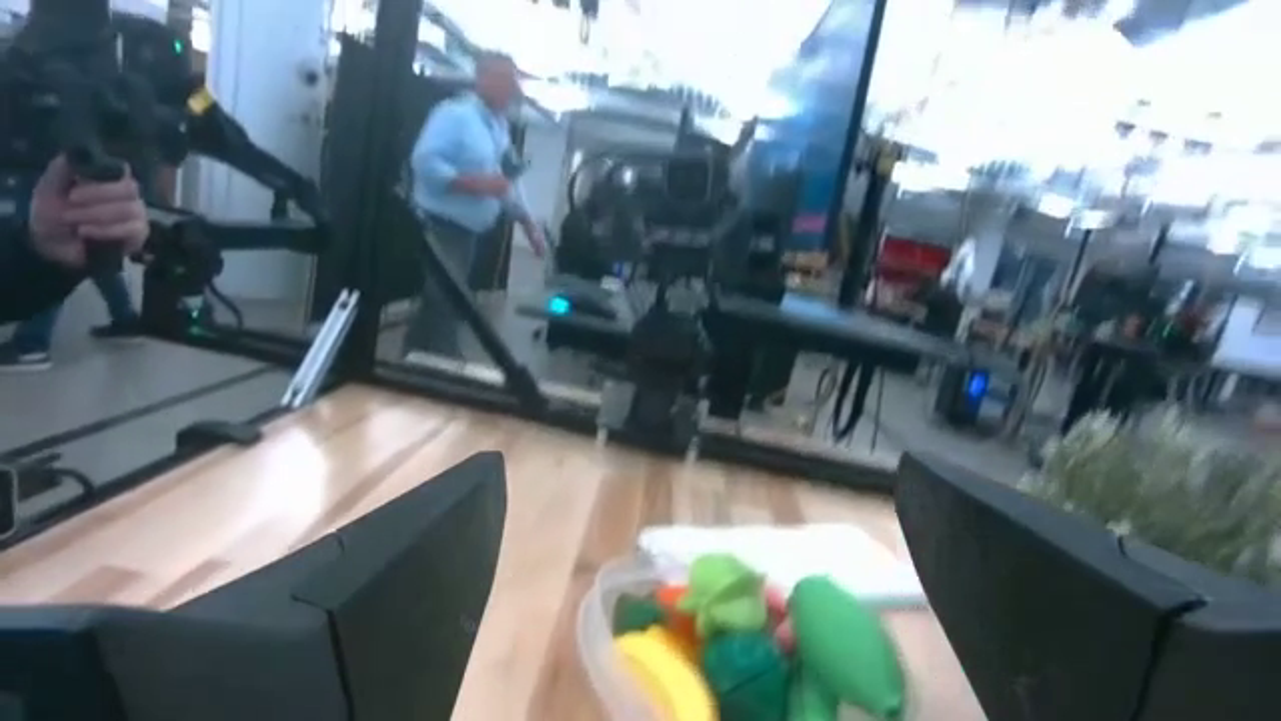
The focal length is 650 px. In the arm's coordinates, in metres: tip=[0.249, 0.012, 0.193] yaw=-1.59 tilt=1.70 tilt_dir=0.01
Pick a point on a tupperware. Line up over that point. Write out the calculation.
Tupperware: pixel (741, 641)
Where the gripper would land: below the picture
Error right in the picture ~ 0.085 m
Error up in the picture ~ 0.203 m
Picture right, in the arm's axes = (cos(yaw), sin(yaw)) = (cos(-1.59), sin(-1.59)) = (-0.019, -1.000)
Picture up, in the arm's axes = (-sin(yaw), cos(yaw)) = (1.000, -0.019)
Move = error right * picture right + error up * picture up = 0.085 * (-0.019, -1.000) + 0.203 * (1.000, -0.019) = (0.201, -0.089) m
New position = tip + move = (0.249, 0.012) + (0.201, -0.089) = (0.450, -0.077) m
Distance to move = sqrt(0.201**2 + (-0.089)**2) = 0.220 m
Lined up already (within 0.02 m)? 0.220 >= 0.02, so no
